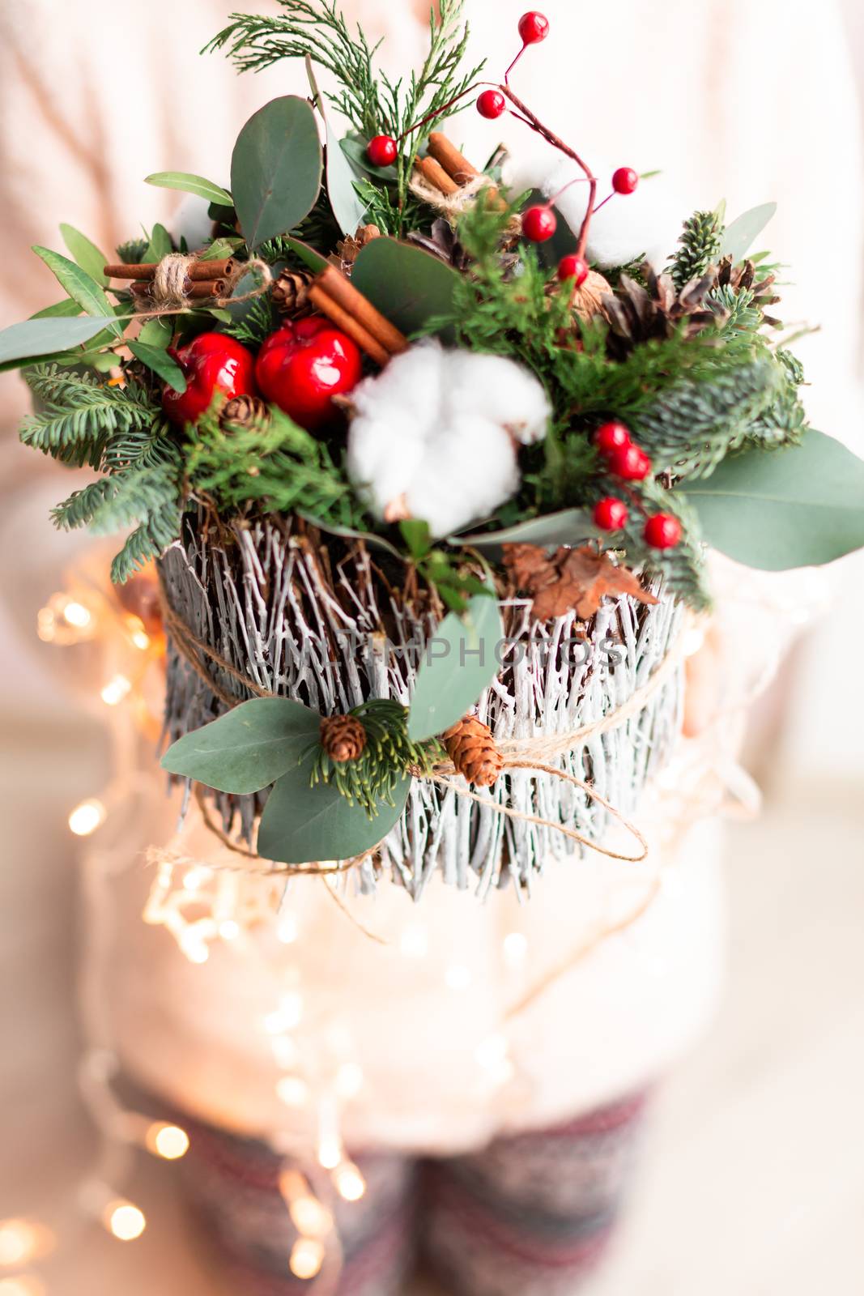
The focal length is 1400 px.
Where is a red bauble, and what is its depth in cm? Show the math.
Location: (307, 369)
Edge pixels: (291, 418), (323, 317)
Apparent size = √((323 - 291)² + (418 - 317)²) = 106 px
True size ≈ 4.0 cm
Depth = focal length × true size / apparent size = 1400 × 4.0 / 106 = 52.8 cm
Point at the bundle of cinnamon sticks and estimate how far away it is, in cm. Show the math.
Location: (192, 283)
Edge pixels: (105, 274), (228, 278)
Apparent size = √((228 - 105)² + (278 - 274)²) = 123 px
True size ≈ 5.1 cm
Depth = focal length × true size / apparent size = 1400 × 5.1 / 123 = 58.0 cm
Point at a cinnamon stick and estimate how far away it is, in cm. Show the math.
Location: (190, 272)
Edge pixels: (103, 272), (233, 267)
Apparent size = √((233 - 103)² + (272 - 267)²) = 130 px
True size ≈ 5.5 cm
Depth = focal length × true size / apparent size = 1400 × 5.5 / 130 = 59.2 cm
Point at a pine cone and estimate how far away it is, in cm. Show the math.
Location: (660, 309)
Edge pixels: (608, 319), (721, 302)
Apparent size = √((721 - 608)² + (319 - 302)²) = 114 px
True size ≈ 4.3 cm
Depth = focal length × true size / apparent size = 1400 × 4.3 / 114 = 52.8 cm
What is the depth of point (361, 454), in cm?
51.5
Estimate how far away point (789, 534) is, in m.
0.546
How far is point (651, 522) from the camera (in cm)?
50.7
